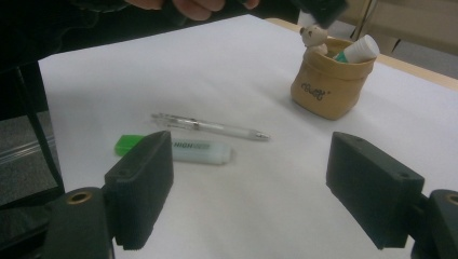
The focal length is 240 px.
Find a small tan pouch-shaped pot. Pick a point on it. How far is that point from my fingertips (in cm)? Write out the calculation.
Where the fingertips would meet: at (247, 143), depth ≈ 11.2 cm
Small tan pouch-shaped pot: at (329, 80), depth ≈ 26.4 cm
Forward = object depth − fingertip depth = 26.4 − 11.2 = 15.2 cm
Right of the fingertips ≈ 10.5 cm
Down from the fingertips ≈ -6.2 cm
Distance = √(forward² + right² + down²) = √(15.2² + 10.5² + (-6.2)²) = 19.5 cm
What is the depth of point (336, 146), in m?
0.094
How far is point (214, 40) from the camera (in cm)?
49.3
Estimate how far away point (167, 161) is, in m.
0.097
